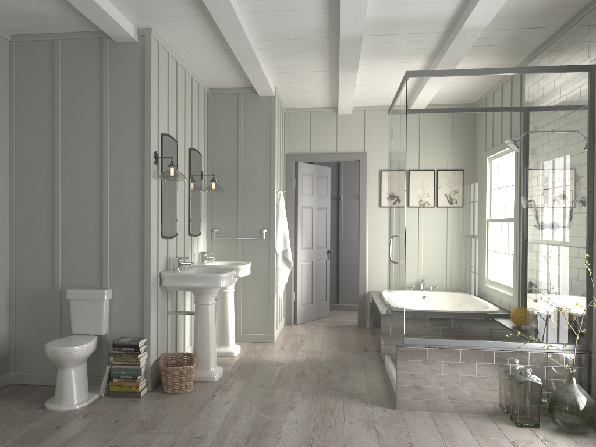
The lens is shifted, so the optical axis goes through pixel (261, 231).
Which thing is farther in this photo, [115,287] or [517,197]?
[115,287]

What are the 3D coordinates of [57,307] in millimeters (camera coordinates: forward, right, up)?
(4059, -1616, -600)

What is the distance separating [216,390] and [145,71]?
8.26 ft

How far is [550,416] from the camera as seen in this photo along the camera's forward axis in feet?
10.6

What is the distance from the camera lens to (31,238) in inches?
161

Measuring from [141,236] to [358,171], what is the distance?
15.0 ft

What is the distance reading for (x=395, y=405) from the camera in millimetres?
3680

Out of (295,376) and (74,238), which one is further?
(295,376)

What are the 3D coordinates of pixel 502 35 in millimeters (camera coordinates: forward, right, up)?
(4020, 1877, 1535)

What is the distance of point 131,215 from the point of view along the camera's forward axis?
3.97 meters

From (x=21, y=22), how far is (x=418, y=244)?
10.9 feet

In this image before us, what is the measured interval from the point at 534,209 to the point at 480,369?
1.14 metres

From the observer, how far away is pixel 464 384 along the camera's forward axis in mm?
3510

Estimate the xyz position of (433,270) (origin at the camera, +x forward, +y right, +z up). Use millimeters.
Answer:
(3571, 1193, -273)

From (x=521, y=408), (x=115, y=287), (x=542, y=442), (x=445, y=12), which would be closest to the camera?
(x=542, y=442)

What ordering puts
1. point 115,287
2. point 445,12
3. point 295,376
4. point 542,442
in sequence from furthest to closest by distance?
point 295,376
point 115,287
point 445,12
point 542,442

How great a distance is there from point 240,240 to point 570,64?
339 centimetres

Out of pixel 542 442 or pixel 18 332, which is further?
pixel 18 332

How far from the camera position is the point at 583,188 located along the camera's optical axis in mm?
3430

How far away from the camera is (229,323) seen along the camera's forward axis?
16.6 feet

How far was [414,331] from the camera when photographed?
11.8ft

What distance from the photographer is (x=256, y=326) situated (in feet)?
18.5

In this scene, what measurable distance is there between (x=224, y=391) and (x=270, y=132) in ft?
9.35
